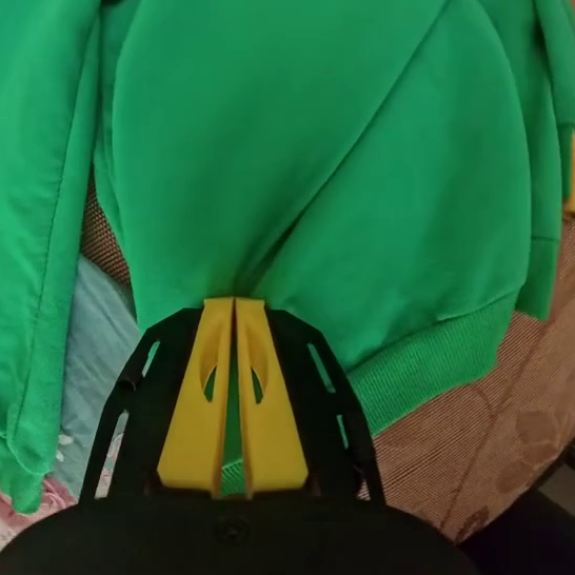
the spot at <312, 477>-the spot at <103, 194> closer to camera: spot at <312, 477>
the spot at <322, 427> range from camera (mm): 74
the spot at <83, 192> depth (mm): 136
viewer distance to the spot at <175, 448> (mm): 62
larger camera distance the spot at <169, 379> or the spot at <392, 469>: spot at <392, 469>
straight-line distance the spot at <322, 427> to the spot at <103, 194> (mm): 154
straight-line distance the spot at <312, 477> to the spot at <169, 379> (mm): 48
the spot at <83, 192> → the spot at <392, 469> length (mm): 265
